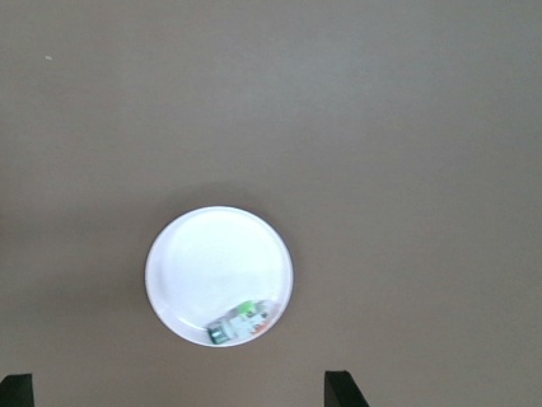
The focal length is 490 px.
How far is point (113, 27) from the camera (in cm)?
60.4
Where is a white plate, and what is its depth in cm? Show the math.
Location: (218, 258)
Edges: (146, 276), (291, 276)
Size in pixels = 291 - 146 = 145 px
Real size ~ 18.6 cm
Distance from the camera = focal length * real size / size in pixels = 490 * 18.6 / 145 = 62.9 cm
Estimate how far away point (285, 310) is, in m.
0.649
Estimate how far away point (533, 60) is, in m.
0.597
